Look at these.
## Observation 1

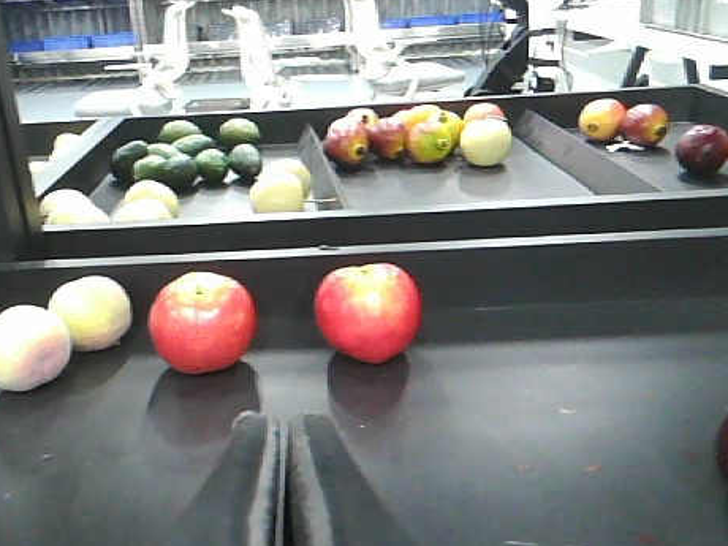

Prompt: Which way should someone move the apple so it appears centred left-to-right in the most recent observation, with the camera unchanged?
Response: Right

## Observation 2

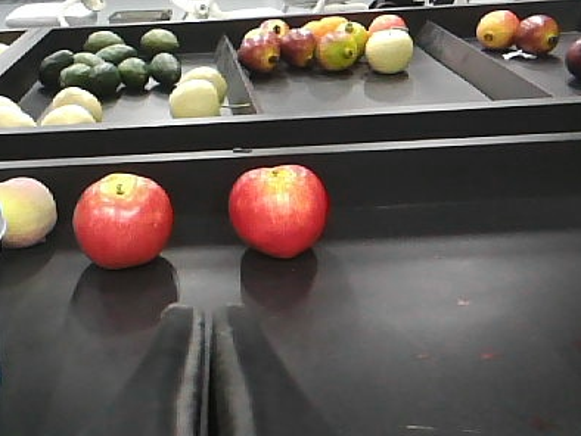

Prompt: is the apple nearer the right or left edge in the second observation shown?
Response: Left

